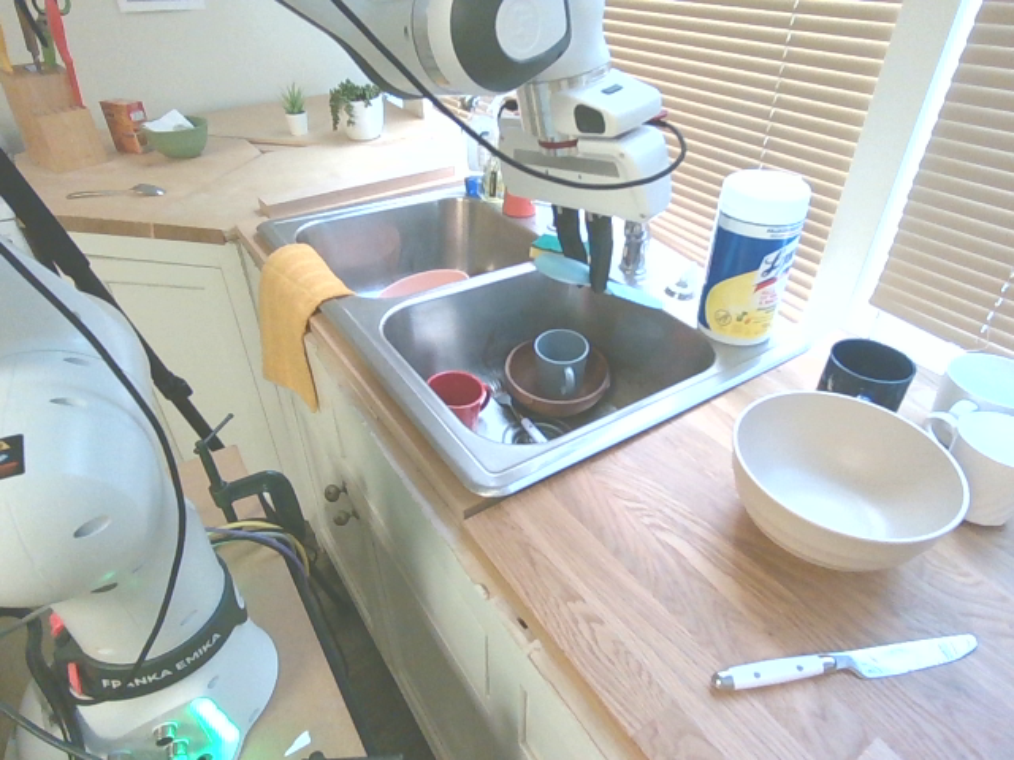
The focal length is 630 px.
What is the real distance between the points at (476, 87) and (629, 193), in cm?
16.0
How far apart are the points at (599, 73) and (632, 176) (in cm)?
8.8
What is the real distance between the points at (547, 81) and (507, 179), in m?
0.149
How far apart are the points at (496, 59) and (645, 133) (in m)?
0.143
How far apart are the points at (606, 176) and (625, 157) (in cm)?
3.5
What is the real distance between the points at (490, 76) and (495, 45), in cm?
2.2
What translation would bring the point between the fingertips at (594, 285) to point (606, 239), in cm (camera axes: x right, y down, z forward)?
0.4, -3.8, -5.1
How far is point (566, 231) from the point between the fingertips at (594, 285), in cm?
6.8
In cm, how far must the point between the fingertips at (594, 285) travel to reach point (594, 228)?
7.9
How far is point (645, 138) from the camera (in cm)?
51.2
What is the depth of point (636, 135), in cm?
51.0
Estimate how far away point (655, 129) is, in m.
0.519
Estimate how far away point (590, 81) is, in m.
0.515
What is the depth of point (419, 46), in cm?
46.1
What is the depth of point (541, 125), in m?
0.542
